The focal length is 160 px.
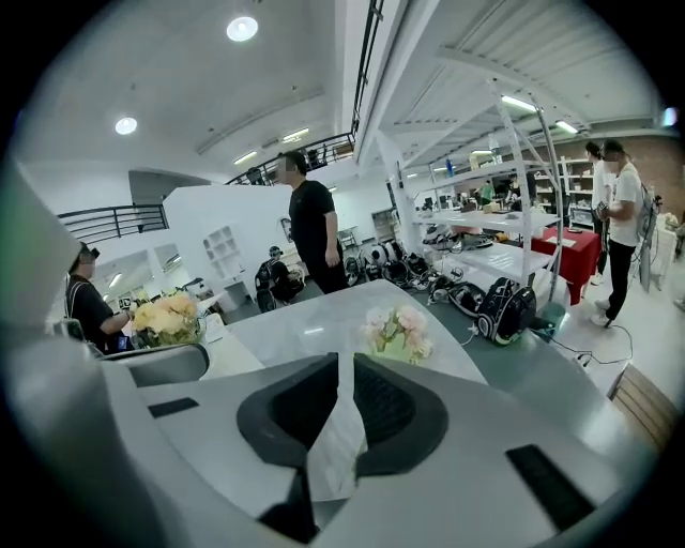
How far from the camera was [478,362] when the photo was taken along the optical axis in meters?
0.822

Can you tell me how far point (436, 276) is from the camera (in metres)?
1.899

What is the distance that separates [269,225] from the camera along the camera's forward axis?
133.02 inches

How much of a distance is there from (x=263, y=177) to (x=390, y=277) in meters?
5.264

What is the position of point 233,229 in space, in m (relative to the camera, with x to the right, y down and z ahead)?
(-2.609, -1.090, 3.220)

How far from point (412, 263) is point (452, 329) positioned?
1331 mm

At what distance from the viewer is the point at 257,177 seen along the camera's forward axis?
4.429m

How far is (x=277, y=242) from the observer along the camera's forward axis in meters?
3.494

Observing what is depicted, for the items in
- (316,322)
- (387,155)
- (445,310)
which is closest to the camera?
(316,322)

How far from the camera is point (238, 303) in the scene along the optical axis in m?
3.530

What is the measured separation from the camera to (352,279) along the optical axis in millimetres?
2676

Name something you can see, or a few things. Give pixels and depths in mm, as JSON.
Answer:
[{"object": "flowers", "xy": [396, 332], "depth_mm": 285}, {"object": "bench", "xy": [320, 314], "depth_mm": 589}]

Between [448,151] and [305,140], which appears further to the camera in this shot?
[305,140]

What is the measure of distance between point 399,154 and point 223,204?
12.656 feet

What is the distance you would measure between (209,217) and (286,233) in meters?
2.002

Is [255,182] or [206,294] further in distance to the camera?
[255,182]

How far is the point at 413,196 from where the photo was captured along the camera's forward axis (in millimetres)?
2382

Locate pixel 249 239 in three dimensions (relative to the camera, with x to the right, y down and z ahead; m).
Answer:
(-2.232, -0.865, 3.356)
